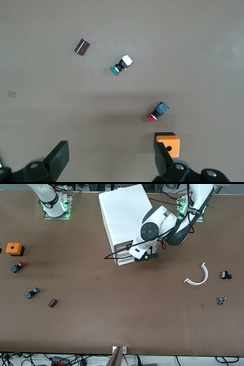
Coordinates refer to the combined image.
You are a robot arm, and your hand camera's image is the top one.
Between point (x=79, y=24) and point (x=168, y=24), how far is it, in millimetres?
316 mm
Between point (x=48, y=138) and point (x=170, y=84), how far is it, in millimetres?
522 mm
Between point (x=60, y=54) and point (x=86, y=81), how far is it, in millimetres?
136 mm
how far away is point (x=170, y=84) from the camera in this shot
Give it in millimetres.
555 mm
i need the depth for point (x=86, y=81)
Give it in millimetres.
547 mm
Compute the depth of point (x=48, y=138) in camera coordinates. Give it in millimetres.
577 mm
